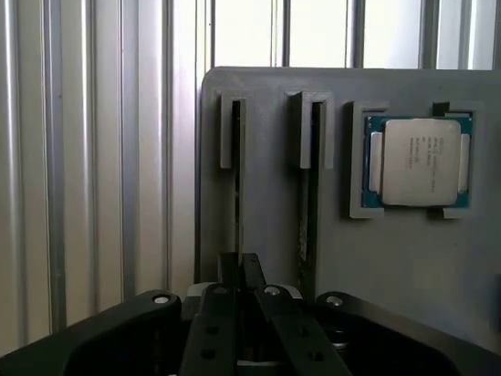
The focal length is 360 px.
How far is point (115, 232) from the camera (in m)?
0.19
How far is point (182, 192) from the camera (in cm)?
19.2
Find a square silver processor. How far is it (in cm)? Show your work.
Location: (421, 165)
Edges: (419, 206), (421, 119)
Size in the image = √((421 - 419)² + (206 - 119)²) = 87 px
Physical size ≈ 4.2 cm
Depth = focal length × physical size / size in the image = 360 × 4.2 / 87 = 17.4 cm
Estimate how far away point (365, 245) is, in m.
0.19
